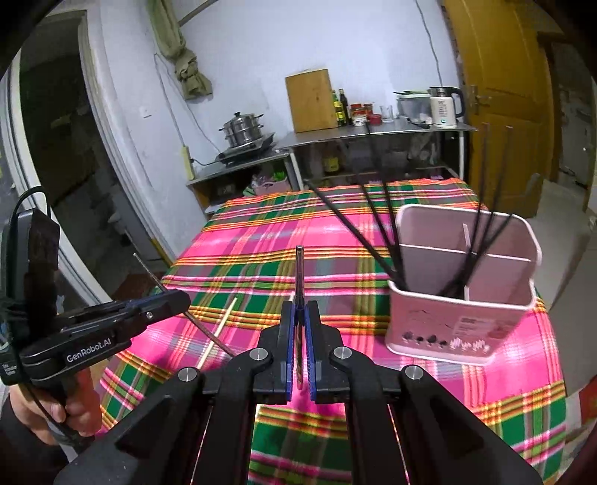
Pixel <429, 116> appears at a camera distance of 102.8 cm.
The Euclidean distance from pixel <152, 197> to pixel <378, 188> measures 124.5 cm.
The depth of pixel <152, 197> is 116.1 cm.
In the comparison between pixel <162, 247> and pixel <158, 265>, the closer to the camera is pixel <162, 247>.
